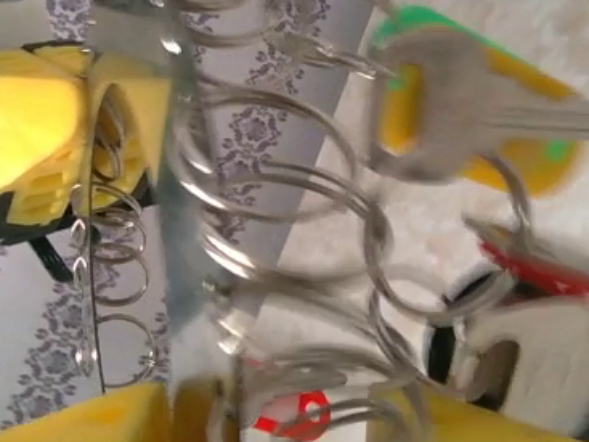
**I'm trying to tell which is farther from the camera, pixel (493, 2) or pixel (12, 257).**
pixel (12, 257)

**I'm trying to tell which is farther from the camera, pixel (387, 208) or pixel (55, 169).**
pixel (387, 208)

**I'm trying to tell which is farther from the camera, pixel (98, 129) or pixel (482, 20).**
pixel (482, 20)

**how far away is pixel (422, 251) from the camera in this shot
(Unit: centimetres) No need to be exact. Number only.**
53

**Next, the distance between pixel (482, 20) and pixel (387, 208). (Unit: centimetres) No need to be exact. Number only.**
19

